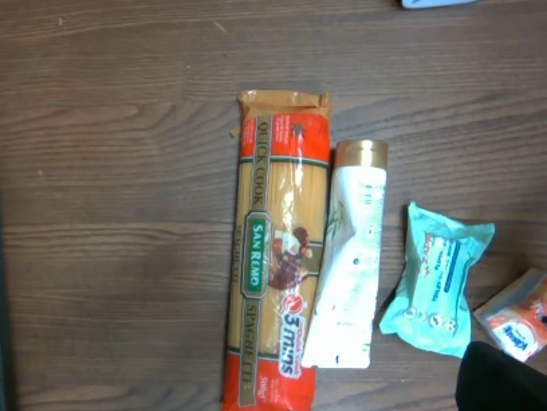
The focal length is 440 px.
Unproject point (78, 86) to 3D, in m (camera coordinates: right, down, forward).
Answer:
(-0.208, -0.126, 0.442)

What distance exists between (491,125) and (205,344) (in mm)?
361

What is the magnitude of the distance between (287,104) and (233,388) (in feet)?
0.90

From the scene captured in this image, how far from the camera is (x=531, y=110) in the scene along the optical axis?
471 mm

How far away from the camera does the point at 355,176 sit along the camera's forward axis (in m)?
0.41

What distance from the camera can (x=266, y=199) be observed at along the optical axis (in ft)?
1.35

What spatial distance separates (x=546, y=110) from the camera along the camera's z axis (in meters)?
0.47

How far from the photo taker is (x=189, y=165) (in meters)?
0.44

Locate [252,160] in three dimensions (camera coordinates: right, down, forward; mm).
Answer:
(-21, -43, 421)

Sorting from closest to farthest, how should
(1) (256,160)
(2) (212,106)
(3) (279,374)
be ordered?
(3) (279,374) → (1) (256,160) → (2) (212,106)

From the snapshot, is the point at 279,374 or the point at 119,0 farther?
the point at 119,0

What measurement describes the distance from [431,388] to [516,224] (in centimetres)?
18.1

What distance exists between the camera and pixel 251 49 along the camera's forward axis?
45.9cm

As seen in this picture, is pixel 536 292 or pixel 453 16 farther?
pixel 453 16

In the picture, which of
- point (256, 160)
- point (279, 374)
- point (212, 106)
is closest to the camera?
point (279, 374)

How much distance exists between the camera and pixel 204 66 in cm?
45.3

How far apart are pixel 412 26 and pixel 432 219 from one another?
20.2cm

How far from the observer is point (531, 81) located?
475 mm

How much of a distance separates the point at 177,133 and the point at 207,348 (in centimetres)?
22.0

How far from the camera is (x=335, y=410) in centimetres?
43.1

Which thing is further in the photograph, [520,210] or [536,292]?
[520,210]

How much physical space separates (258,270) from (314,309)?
62 mm

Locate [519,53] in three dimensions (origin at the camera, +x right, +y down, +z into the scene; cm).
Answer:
(24.8, -15.5, 47.7)
